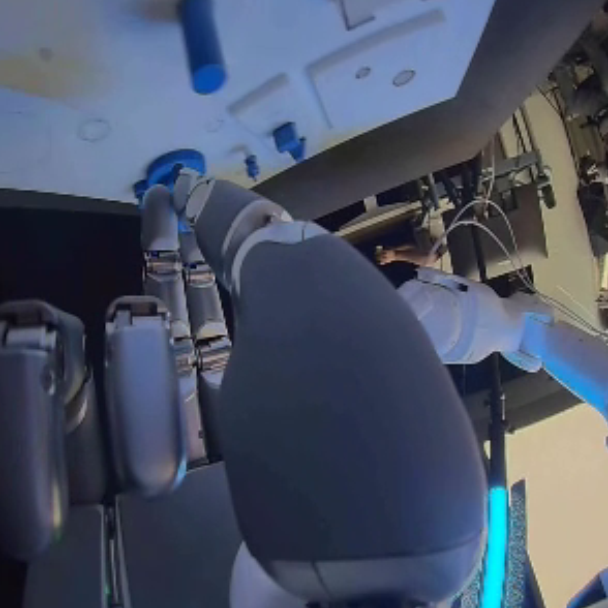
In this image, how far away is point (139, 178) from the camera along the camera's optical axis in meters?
0.237

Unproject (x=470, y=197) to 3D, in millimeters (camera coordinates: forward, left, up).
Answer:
(814, -551, 269)

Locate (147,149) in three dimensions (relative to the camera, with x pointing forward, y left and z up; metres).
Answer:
(0.201, 0.132, 0.108)

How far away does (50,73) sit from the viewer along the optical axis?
0.085 metres

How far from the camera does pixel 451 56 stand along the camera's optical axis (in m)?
0.207

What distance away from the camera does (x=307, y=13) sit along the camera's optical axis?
0.135m

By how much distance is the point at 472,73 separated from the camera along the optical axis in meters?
0.256

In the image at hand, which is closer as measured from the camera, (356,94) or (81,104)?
(81,104)

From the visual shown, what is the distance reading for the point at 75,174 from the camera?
17.8 centimetres

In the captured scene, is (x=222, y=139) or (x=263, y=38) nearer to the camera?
(x=263, y=38)

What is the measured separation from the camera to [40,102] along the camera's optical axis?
97mm

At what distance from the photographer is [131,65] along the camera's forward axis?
0.113m

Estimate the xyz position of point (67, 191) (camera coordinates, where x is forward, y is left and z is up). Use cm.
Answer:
(19.0, 21.8, 8.6)

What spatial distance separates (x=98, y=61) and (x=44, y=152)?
92mm

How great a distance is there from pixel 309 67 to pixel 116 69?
0.137 meters

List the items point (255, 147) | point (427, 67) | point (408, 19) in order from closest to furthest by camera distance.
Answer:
1. point (408, 19)
2. point (427, 67)
3. point (255, 147)

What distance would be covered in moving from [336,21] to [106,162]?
20.3cm

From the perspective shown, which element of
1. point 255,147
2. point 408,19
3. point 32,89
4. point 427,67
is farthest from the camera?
point 255,147

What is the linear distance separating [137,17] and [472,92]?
38.7cm

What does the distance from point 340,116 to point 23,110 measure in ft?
0.889

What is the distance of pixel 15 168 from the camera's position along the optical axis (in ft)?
0.422

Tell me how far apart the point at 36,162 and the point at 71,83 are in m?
0.085

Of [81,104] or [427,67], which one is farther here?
[427,67]
